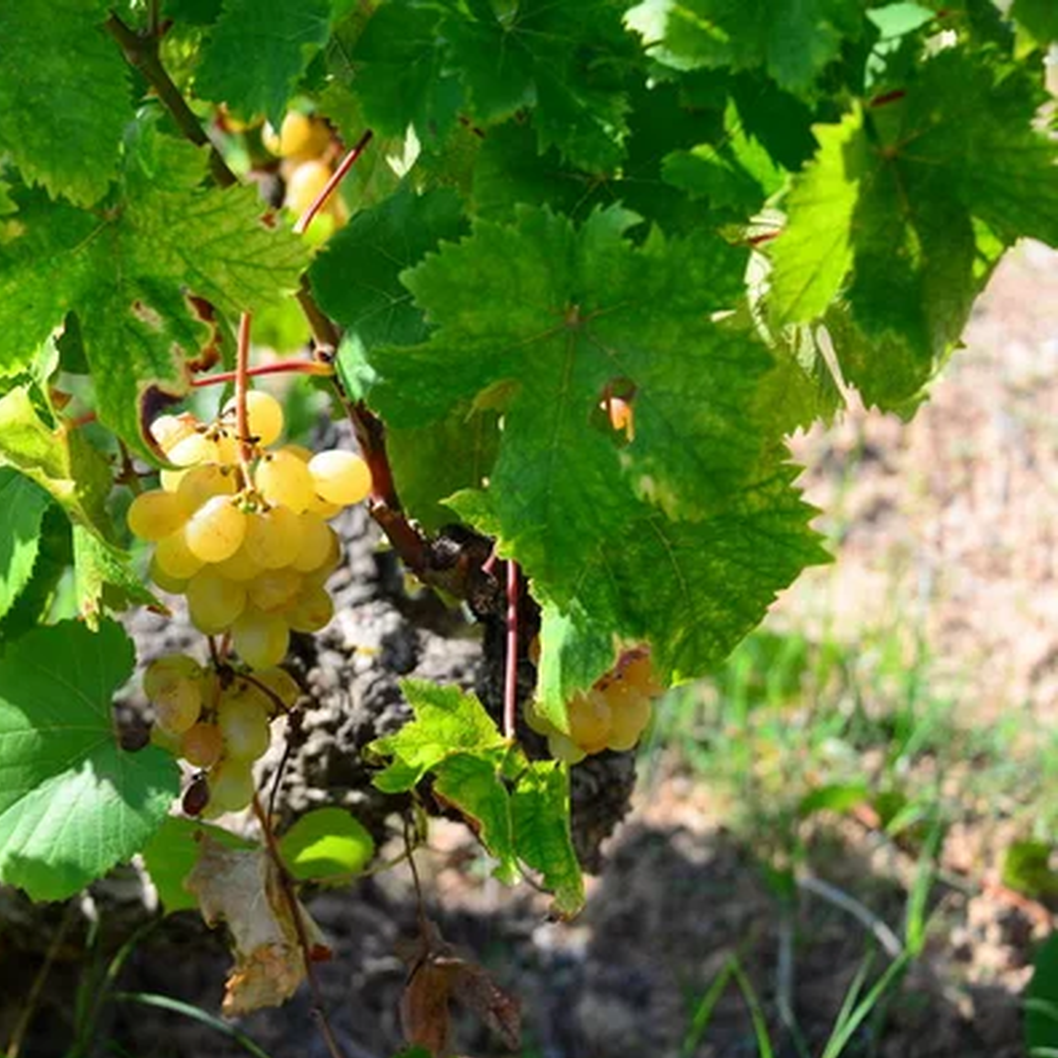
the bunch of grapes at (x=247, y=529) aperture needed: 3.5 in
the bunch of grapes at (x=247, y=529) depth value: 37.7 in
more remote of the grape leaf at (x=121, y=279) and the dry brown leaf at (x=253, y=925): The dry brown leaf
